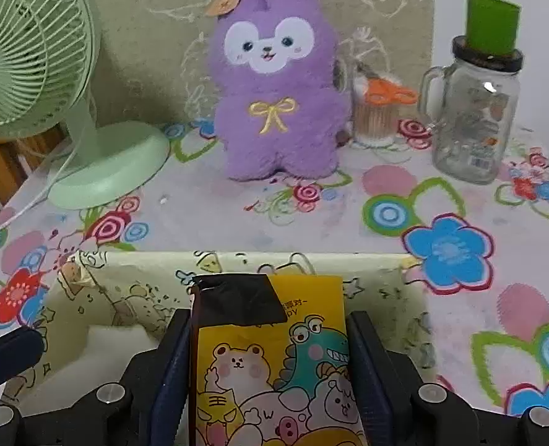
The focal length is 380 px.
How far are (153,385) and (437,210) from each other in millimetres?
319

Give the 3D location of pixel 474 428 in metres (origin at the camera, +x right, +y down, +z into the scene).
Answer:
(0.041, 0.042, 0.063)

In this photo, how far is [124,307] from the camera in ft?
0.74

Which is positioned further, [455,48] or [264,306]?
[455,48]

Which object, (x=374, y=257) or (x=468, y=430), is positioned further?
(x=374, y=257)

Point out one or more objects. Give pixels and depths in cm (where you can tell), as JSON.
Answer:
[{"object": "pale yellow paper-covered box", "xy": [125, 295], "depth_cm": 21.7}, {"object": "cotton-swab holder", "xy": [376, 113], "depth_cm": 39.5}, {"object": "yellow cartoon-print tissue pack", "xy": [280, 401], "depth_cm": 9.3}, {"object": "glass mug jar", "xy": [475, 110]}, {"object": "green desk fan", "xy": [8, 48], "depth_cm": 23.2}, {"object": "purple plush bunny", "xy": [277, 98], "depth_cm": 35.0}]

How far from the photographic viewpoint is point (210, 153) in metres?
0.45

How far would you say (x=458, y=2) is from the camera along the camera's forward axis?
0.35 meters

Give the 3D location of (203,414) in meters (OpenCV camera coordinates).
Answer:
(-0.019, 0.050, 0.090)

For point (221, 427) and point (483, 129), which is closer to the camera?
point (221, 427)

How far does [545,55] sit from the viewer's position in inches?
14.49

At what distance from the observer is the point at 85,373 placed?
16.4 cm

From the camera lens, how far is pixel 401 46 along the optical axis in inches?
16.03

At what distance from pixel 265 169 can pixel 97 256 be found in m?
0.22

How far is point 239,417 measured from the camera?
3.55 inches

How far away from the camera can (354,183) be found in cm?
37.9

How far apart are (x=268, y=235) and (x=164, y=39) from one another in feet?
0.99

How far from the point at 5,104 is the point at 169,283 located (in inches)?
9.49
